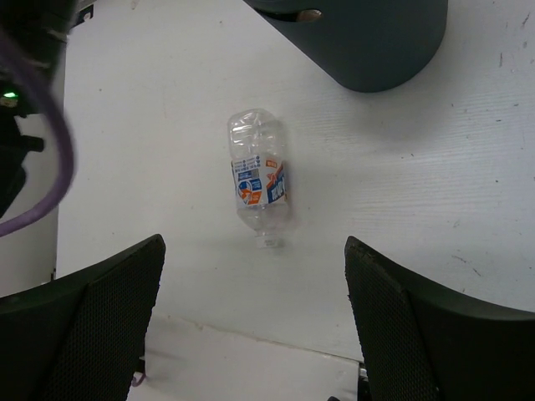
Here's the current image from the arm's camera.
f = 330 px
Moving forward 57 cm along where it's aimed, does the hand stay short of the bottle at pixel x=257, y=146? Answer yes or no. no
